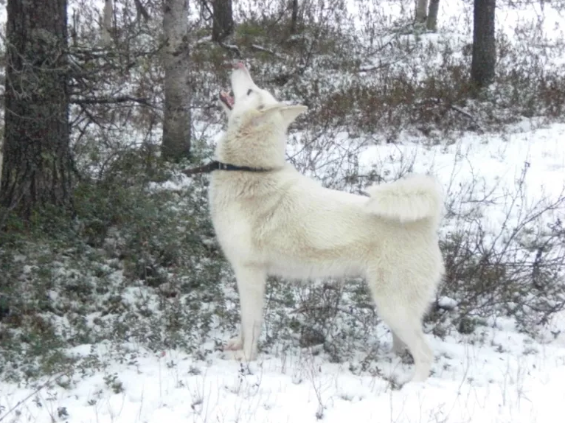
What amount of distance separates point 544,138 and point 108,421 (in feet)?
29.1

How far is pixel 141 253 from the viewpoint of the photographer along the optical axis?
6326 millimetres

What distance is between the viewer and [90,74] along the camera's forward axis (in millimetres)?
5865

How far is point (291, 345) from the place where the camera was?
5.22 meters

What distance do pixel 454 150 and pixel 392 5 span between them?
1148cm

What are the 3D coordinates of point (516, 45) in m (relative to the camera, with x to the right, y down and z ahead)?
(5.69, -4.04, 15.97)

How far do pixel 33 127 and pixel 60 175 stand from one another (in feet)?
1.79

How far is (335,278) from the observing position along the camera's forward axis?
15.5 ft

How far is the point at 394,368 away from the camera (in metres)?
4.84

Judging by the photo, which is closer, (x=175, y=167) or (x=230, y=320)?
(x=230, y=320)

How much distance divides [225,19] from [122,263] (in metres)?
10.3

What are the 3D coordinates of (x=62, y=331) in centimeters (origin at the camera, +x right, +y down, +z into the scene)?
(-167, 91, 498)

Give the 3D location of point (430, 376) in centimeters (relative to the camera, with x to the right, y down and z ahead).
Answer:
(105, 118, 468)

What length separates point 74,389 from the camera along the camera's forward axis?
419cm

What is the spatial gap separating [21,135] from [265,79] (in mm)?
7507

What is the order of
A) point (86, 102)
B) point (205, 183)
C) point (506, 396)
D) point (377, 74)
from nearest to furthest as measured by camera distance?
point (506, 396) → point (86, 102) → point (205, 183) → point (377, 74)

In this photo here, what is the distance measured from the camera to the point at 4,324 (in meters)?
5.04

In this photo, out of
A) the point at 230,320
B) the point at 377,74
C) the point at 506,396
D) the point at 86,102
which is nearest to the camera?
the point at 506,396

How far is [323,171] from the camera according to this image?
8.74 meters

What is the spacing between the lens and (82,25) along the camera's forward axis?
14060 millimetres

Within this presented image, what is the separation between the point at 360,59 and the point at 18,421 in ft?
40.4

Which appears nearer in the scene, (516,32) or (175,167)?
(175,167)

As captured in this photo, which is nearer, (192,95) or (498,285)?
(498,285)
